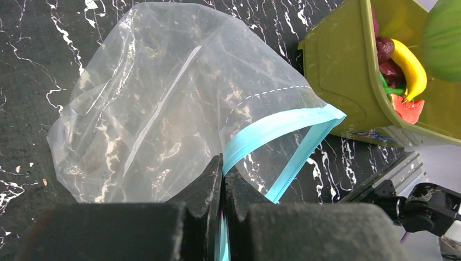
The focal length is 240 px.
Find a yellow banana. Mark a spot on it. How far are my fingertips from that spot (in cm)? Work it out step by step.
Where the fingertips would meet: pixel (223, 162), depth ≈ 14.9 cm
Yellow banana: pixel (402, 55), depth ≈ 53.4 cm
Ahead = object depth - fingertip depth = 53.4 - 14.9 = 38.5 cm
Right of the fingertips ≈ 40.8 cm
Down from the fingertips ≈ -19.6 cm
Distance = √(ahead² + right² + down²) = √(38.5² + 40.8² + (-19.6)²) = 59.4 cm
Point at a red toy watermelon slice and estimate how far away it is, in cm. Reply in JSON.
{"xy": [409, 110], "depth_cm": 54.4}
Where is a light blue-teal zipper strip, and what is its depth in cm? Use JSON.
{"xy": [250, 140], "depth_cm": 12.3}
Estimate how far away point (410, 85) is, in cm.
53.6
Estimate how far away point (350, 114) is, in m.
0.390
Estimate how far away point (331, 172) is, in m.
0.494
